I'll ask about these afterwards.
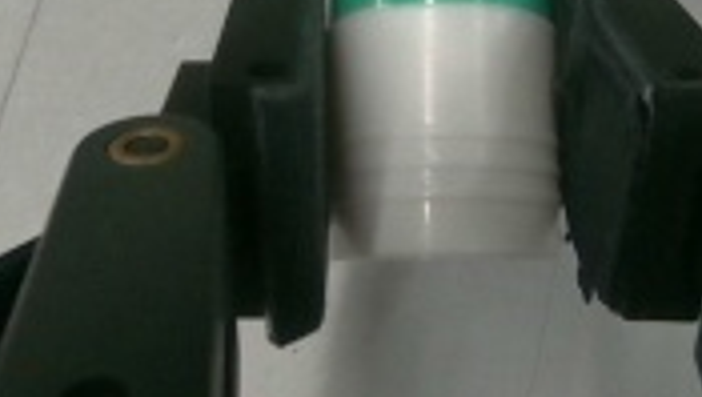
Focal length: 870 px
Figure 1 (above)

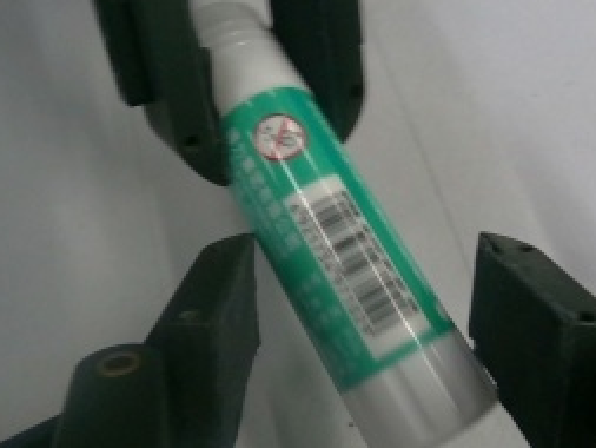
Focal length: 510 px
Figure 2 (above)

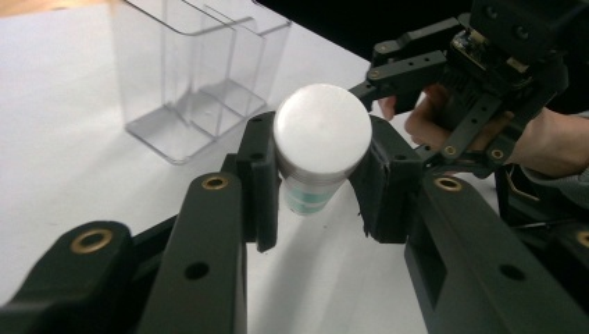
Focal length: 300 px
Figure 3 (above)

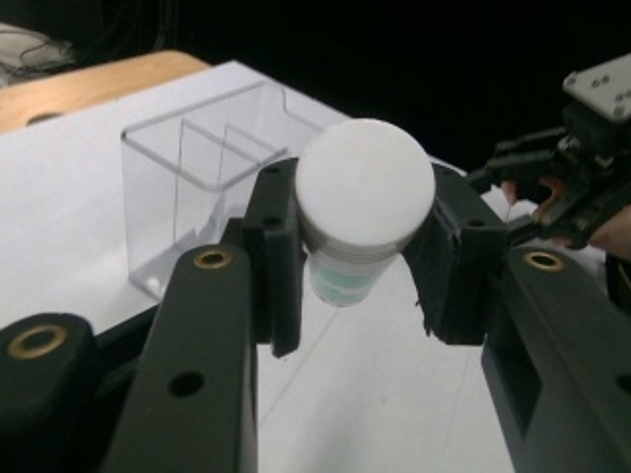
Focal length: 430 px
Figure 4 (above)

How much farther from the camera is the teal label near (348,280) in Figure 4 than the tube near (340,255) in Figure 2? 0.031 meters
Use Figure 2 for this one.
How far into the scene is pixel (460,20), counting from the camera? approx. 0.212 meters
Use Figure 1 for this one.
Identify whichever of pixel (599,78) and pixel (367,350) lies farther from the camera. pixel (367,350)
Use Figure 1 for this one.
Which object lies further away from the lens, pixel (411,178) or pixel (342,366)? pixel (342,366)
